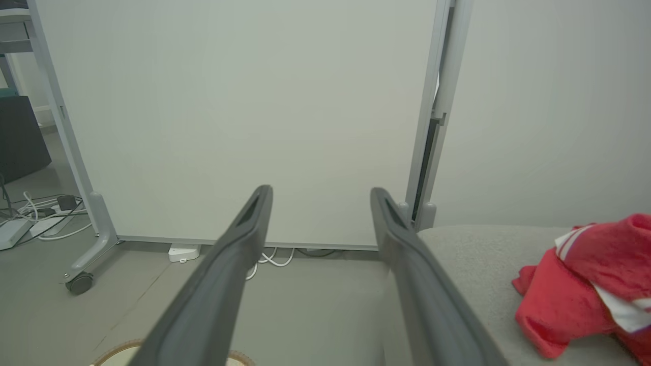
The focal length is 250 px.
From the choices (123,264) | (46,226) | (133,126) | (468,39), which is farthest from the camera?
(46,226)

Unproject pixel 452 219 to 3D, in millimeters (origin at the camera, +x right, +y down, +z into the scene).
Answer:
(395, 119, 757)

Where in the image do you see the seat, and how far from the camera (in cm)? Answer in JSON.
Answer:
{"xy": [473, 253], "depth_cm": 36.3}

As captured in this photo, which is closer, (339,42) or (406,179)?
(339,42)

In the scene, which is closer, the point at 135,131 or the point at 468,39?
the point at 468,39

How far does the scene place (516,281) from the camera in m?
0.293

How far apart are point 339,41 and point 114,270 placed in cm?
97.6

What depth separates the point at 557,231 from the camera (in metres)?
0.416

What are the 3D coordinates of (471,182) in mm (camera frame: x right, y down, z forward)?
(422, 4, 703)

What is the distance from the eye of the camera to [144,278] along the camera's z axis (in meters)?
0.767

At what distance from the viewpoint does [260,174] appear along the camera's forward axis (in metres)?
0.720

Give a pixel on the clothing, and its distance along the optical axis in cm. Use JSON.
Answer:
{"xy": [589, 284], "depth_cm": 22.6}

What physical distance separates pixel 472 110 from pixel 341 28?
1.249 feet

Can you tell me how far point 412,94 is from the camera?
614 millimetres

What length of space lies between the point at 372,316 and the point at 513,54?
0.739 m

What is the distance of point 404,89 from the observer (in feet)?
2.000

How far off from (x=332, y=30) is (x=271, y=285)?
2.348ft

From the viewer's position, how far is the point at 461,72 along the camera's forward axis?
1.922 feet

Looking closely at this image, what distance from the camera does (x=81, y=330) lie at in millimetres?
600
